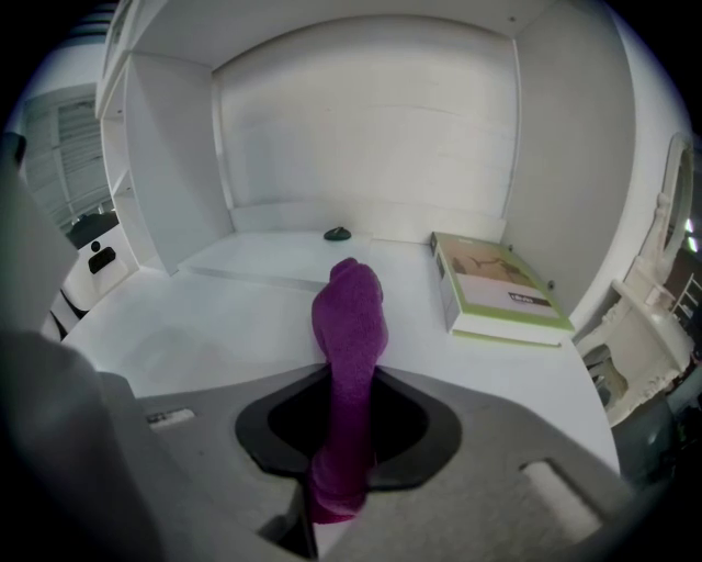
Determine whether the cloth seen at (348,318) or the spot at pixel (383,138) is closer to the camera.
The cloth seen at (348,318).
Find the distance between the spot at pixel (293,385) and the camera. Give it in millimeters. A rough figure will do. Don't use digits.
Seventy-one millimetres.
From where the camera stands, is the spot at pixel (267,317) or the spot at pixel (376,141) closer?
The spot at pixel (267,317).
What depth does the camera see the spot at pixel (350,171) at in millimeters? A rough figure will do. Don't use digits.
Three hundred four millimetres.
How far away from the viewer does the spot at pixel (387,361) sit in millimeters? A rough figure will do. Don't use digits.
One hundred thirty millimetres.
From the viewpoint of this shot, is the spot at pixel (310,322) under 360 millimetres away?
Yep.
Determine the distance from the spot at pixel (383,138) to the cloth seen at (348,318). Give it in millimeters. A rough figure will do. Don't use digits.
Three hundred forty millimetres.
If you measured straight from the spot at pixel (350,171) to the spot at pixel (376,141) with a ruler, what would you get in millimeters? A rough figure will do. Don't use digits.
Eighty millimetres.
